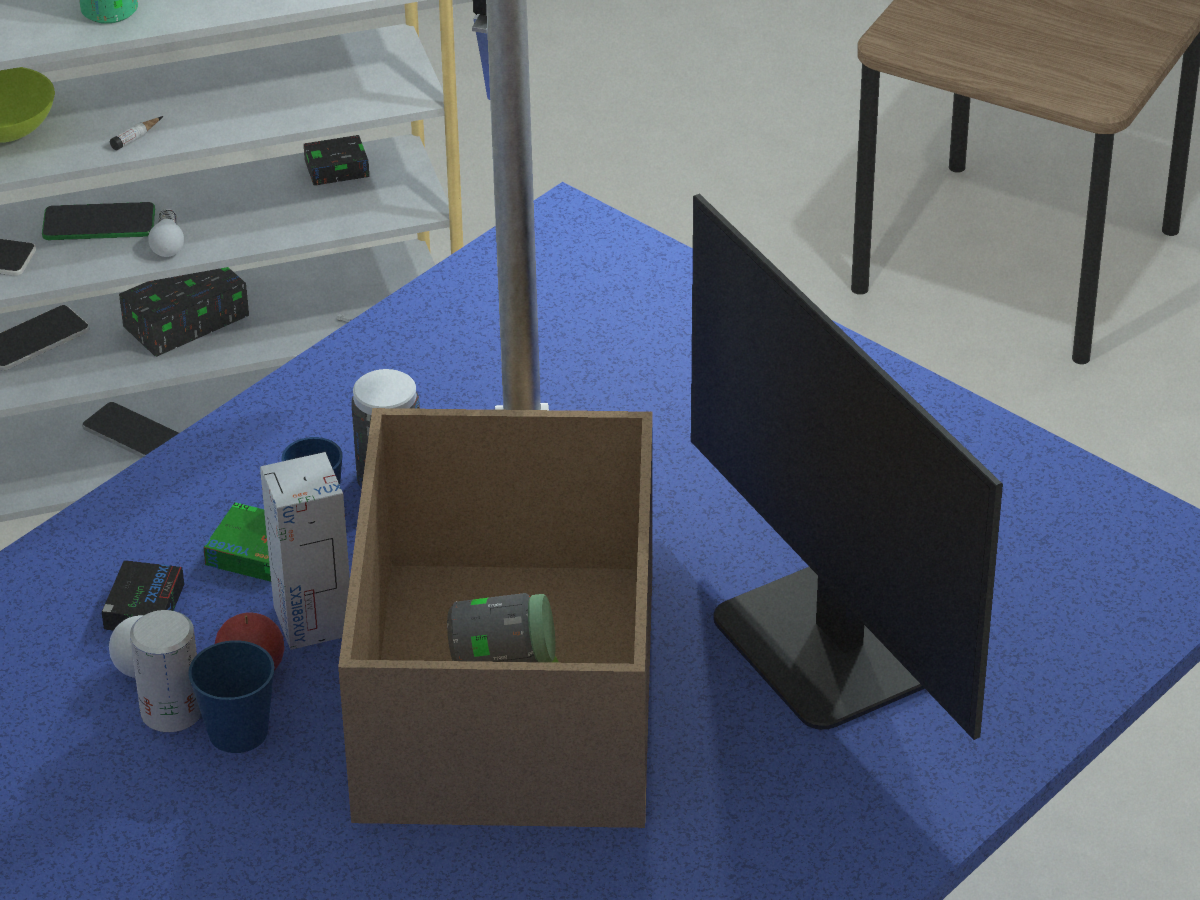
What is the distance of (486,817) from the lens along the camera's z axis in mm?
3403

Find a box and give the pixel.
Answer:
(306, 548)

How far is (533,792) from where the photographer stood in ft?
11.080

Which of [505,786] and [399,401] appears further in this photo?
[399,401]

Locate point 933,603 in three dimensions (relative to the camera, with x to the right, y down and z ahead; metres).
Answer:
(0.333, 0.153, 3.340)

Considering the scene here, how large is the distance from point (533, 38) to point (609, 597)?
7.947 feet

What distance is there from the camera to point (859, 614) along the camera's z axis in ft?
11.474

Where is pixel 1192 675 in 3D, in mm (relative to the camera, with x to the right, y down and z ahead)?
(826, 314, 4662)

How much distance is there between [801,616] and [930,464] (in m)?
0.430

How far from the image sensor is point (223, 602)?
12.043 ft

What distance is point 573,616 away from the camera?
3.644m

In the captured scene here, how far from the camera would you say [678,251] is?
415.5 centimetres

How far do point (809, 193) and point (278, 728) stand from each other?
2.259 meters

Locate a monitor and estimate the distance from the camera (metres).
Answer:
(838,500), 3.449 metres

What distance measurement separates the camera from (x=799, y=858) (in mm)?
3371

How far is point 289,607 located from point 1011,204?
226.8 cm

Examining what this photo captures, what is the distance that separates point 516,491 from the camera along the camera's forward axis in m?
3.634

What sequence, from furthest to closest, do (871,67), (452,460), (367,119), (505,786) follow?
(871,67)
(367,119)
(452,460)
(505,786)

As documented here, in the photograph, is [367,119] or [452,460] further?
[367,119]
